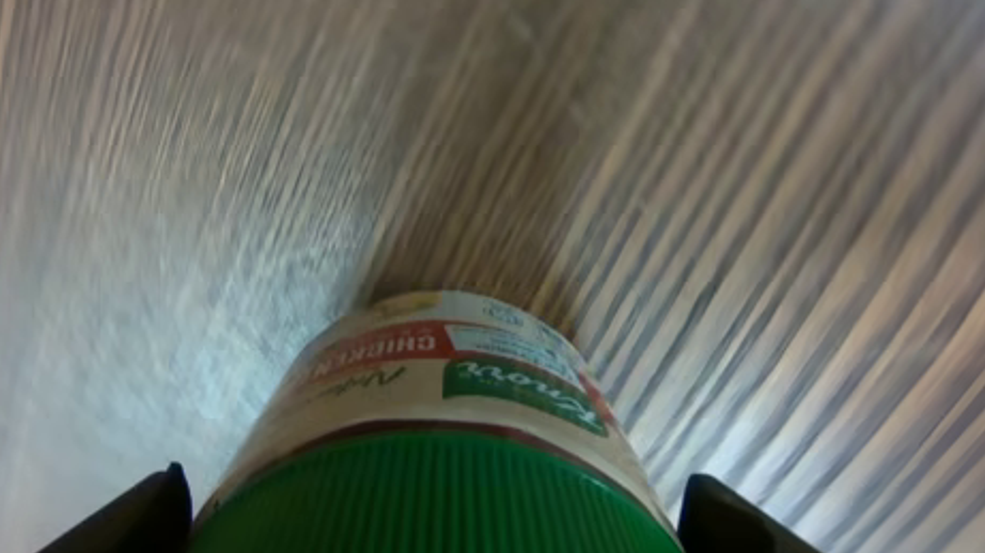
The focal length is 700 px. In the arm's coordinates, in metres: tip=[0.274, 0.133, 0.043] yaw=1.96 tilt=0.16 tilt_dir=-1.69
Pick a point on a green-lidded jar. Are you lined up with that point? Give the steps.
Green-lidded jar: pixel (434, 509)
Where the gripper would land: (473, 328)
Offset right in the picture ≈ 0.003 m
Offset up in the picture ≈ 0.018 m (measured in the arm's xy plane; from this camera angle, the point appears below the landing spot)
Picture right, in the arm's axes = (cos(yaw), sin(yaw)) = (cos(1.96), sin(1.96)) = (-0.379, 0.925)
Picture up, in the arm's axes = (-sin(yaw), cos(yaw)) = (-0.925, -0.379)
Move = offset right × picture right + offset up × picture up = 0.003 × (-0.379, 0.925) + 0.018 × (-0.925, -0.379) = (-0.018, -0.004) m
Target = tip + move = (0.274, 0.133) + (-0.018, -0.004) = (0.256, 0.129) m
Length of the move = √((-0.018)² + (-0.004)²) = 0.018 m
Lined up (within 0.02 m)? 0.018 < 0.02, so yes
